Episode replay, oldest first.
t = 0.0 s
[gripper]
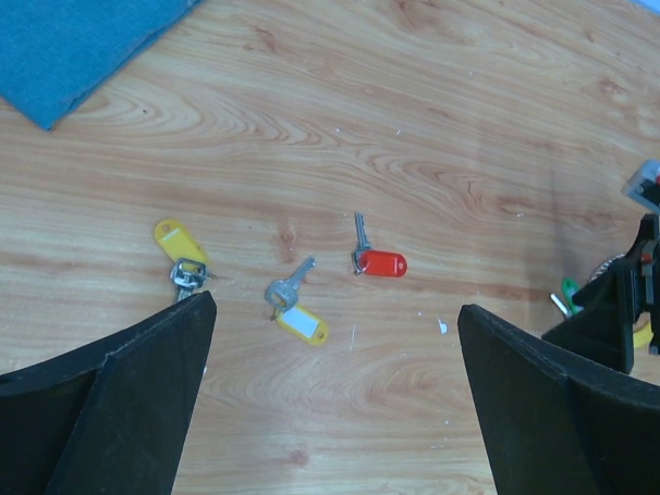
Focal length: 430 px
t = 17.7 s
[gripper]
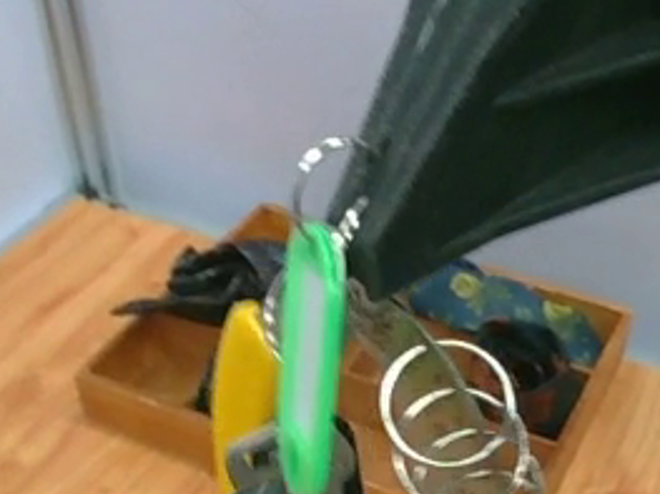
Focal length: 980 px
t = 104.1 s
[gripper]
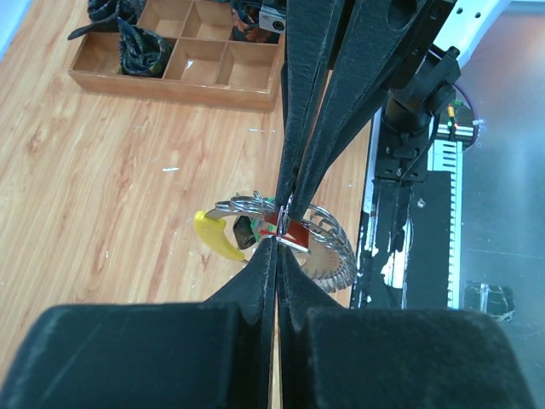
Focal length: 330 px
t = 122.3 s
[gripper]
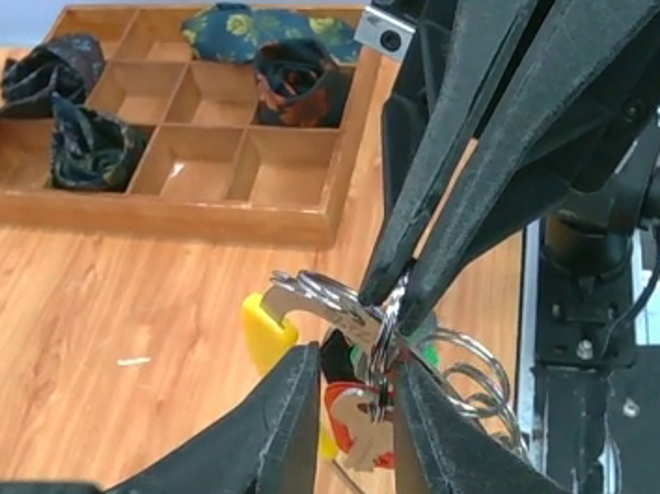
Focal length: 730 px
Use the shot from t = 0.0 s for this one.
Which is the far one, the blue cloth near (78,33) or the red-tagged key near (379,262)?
The red-tagged key.
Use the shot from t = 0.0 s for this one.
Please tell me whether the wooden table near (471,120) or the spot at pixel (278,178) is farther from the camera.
The wooden table near (471,120).
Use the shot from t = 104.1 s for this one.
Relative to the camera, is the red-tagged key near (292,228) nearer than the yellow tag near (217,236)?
Yes.
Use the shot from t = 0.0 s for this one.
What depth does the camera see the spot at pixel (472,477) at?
39 cm.
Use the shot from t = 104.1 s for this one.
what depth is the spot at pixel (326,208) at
47 cm.
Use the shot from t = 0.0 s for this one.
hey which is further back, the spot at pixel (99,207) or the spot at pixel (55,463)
The spot at pixel (99,207).
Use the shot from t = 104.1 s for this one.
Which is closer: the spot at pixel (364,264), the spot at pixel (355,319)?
The spot at pixel (355,319).
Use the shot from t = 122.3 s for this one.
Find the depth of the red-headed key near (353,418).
16 cm.
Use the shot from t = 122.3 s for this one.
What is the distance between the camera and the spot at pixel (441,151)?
13 cm.
